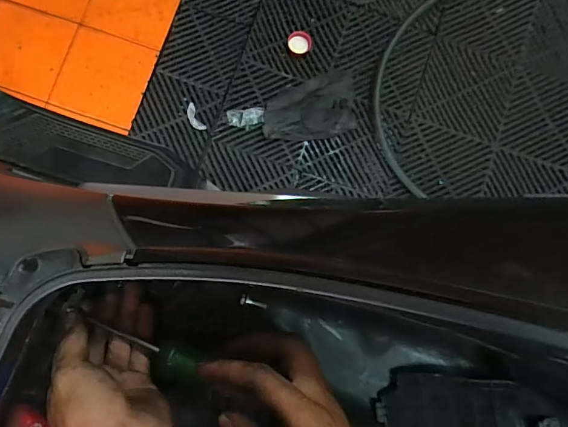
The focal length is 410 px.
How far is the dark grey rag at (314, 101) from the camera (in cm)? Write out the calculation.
Edges: (263, 116), (355, 116)
Physical span ≈ 20.5 cm
Apparent span = 355 − 263 = 92 px
Distance from the camera = focal length × physical span ÷ apparent span = 410 × 20.5 ÷ 92 = 91.4 cm
